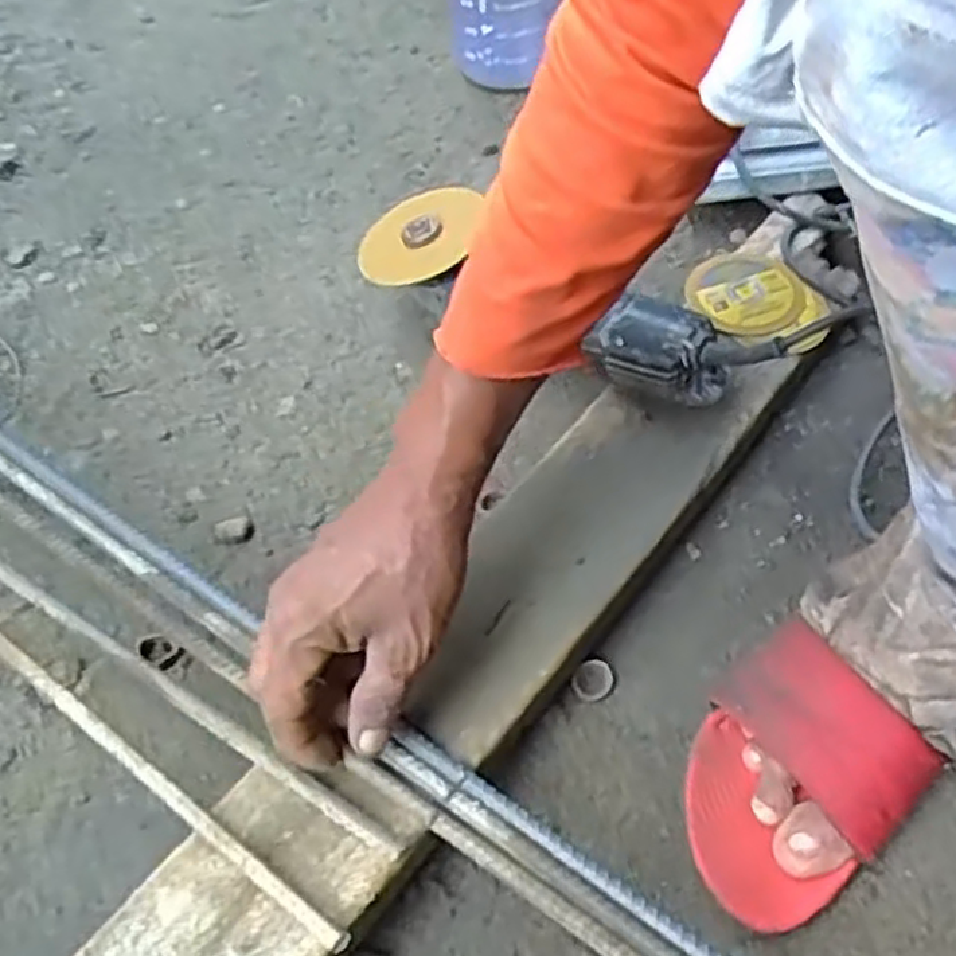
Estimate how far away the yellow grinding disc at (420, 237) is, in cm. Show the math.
Edges: (361, 239), (474, 239)
Physical span ≈ 7.9 cm
Apparent span = 474 − 361 = 113 px
Focal length ≈ 940 px
Distance from the camera = focal length × physical span / apparent span = 940 × 7.9 / 113 = 65.7 cm
